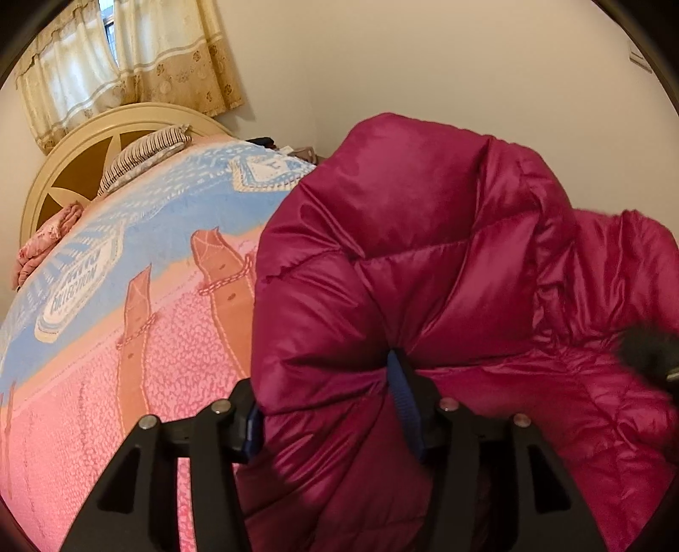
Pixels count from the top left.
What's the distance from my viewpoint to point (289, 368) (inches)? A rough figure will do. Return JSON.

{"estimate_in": 4}

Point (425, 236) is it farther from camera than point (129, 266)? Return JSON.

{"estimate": false}

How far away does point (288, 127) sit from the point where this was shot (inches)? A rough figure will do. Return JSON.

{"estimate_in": 59}

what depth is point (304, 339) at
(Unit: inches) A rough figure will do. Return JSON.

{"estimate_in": 4}

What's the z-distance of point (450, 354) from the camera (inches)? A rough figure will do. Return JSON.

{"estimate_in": 4}

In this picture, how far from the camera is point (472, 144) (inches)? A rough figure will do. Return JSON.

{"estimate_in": 4}

